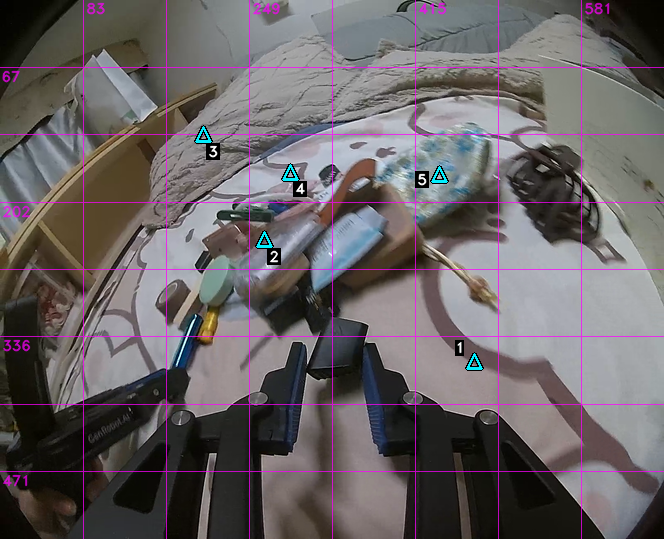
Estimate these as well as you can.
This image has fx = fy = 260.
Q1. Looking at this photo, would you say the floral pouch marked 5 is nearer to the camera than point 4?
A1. Yes.

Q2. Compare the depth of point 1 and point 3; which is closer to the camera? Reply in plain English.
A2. It looks like point 1 is nearer.

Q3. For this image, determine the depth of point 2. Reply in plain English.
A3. Its depth is about 20.3 centimetres.

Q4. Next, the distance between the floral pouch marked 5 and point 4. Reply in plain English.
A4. They're about 25.2 centimetres apart.

